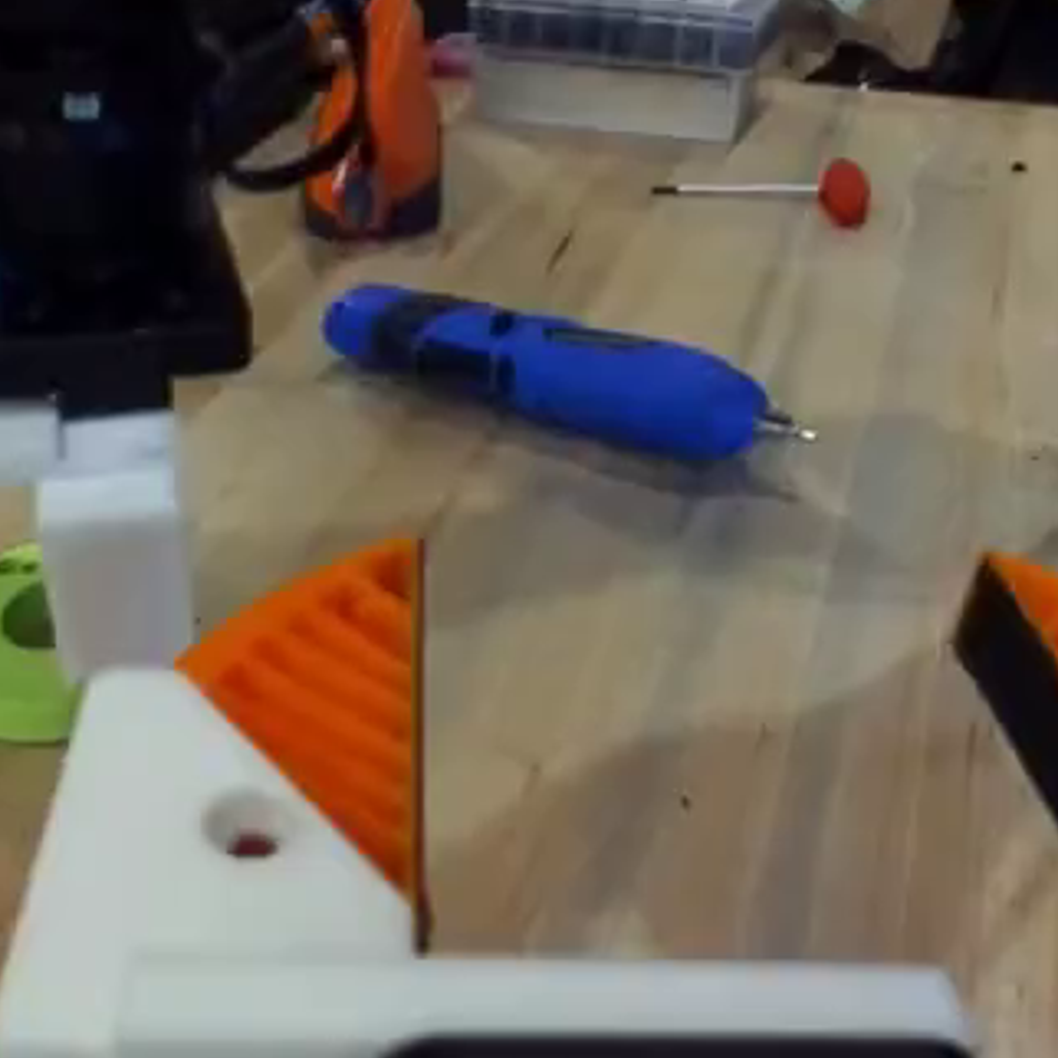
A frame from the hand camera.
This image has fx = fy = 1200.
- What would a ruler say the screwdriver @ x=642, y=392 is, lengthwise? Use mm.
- Around 220 mm, longest side.
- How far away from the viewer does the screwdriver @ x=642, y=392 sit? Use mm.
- About 484 mm from the camera.
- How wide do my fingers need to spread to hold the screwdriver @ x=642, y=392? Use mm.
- 41 mm wide.
